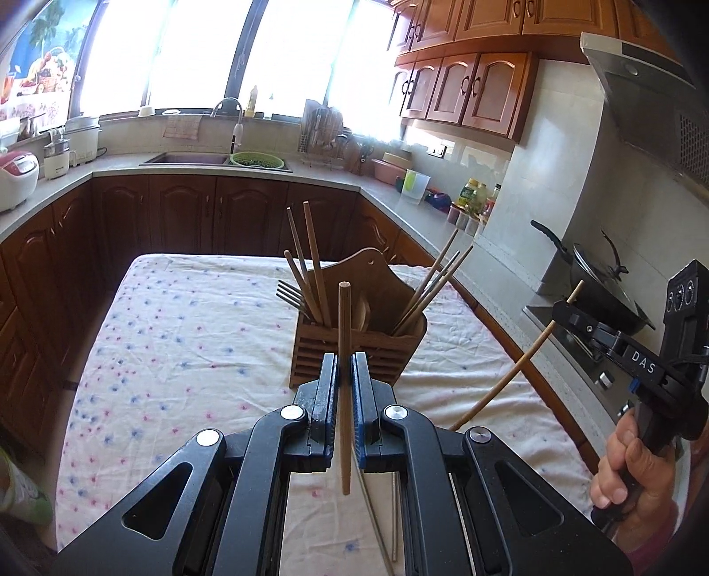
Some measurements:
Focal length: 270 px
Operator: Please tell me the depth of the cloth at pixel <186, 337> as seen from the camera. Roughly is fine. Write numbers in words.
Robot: thirty-six centimetres
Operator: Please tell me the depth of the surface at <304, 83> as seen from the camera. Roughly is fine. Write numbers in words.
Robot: one hundred fifty centimetres
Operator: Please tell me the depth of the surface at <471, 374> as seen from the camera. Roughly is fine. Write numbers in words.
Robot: forty-four centimetres
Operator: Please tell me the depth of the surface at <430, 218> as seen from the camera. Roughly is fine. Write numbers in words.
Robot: one hundred fourteen centimetres
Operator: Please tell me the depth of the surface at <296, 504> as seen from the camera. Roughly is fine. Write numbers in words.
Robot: twenty-one centimetres
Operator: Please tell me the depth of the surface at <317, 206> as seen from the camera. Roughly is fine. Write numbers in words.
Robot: one hundred thirty-four centimetres
